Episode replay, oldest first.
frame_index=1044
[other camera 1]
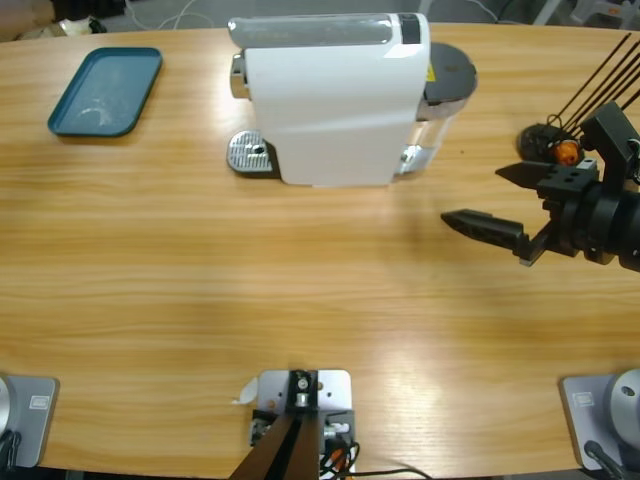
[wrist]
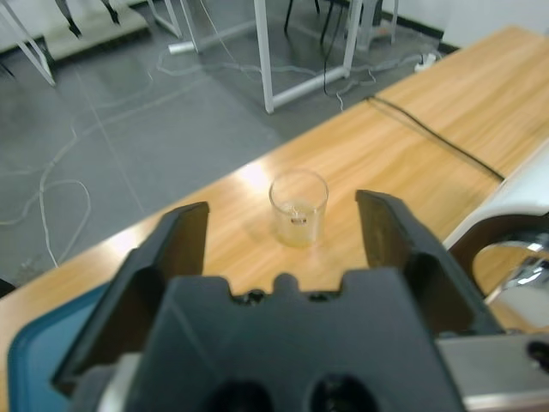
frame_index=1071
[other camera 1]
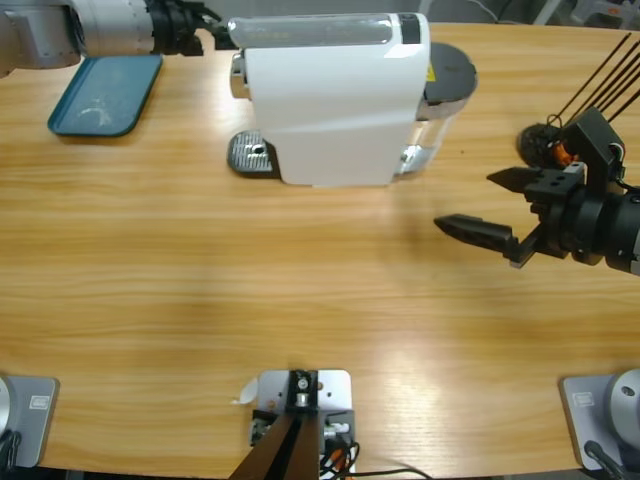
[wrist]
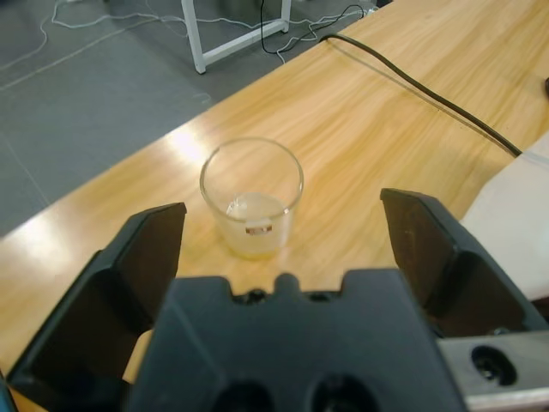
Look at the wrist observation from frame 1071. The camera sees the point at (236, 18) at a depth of 1.87 m.
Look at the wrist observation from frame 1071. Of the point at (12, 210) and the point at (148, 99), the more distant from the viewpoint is the point at (148, 99).
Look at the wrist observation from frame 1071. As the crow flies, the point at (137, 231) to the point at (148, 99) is 1.71 m.
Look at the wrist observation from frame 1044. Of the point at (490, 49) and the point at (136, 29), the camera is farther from the point at (136, 29).
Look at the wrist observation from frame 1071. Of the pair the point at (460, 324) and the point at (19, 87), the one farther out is the point at (19, 87).
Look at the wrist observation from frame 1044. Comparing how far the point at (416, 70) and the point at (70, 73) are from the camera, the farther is the point at (70, 73).
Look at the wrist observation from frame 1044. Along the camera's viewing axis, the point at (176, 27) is 2.76 m out.
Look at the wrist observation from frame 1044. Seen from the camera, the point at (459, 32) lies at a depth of 2.14 m.
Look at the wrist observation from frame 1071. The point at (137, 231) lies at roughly 0.09 m from the camera.
